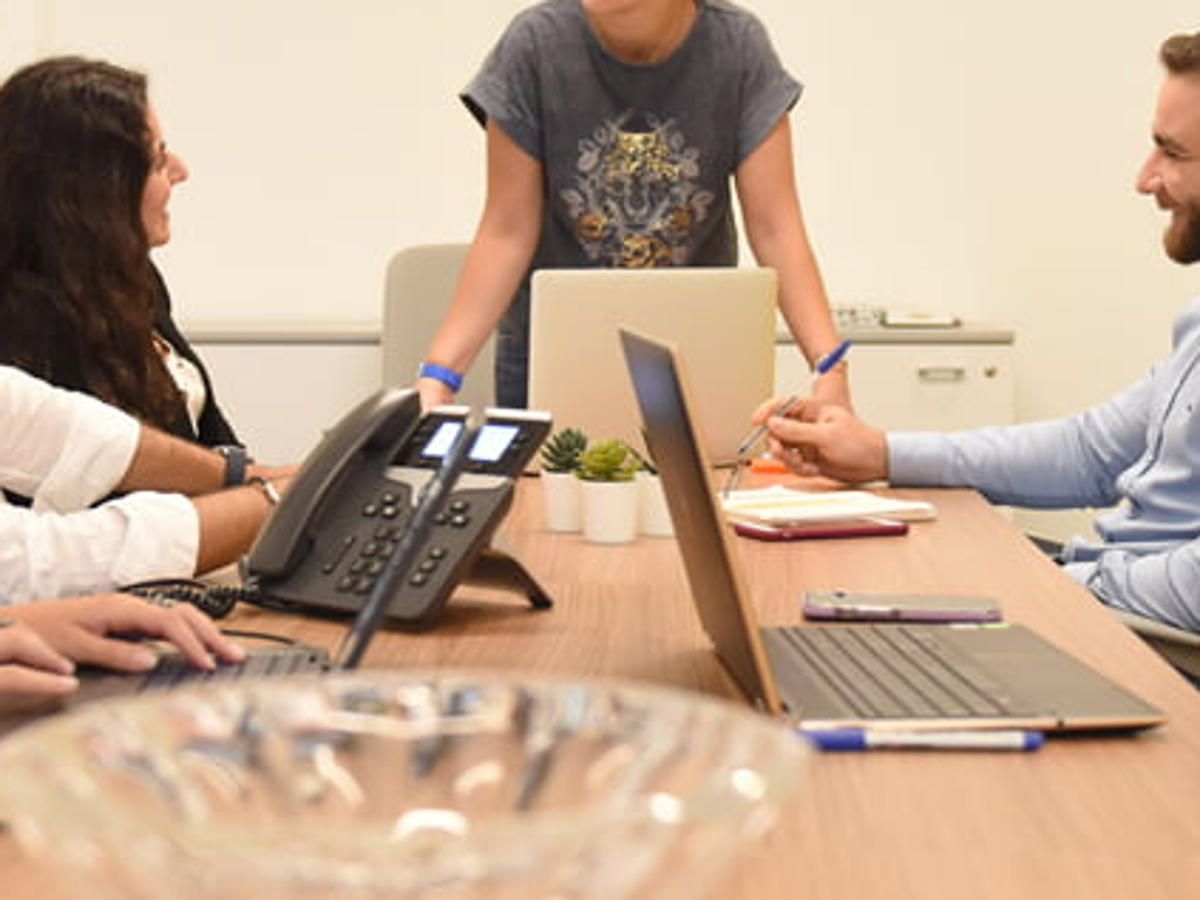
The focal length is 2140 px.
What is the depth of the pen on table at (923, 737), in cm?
134.2
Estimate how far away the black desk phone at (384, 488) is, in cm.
188.9
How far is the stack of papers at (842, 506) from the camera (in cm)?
245.5
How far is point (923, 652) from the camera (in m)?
1.500
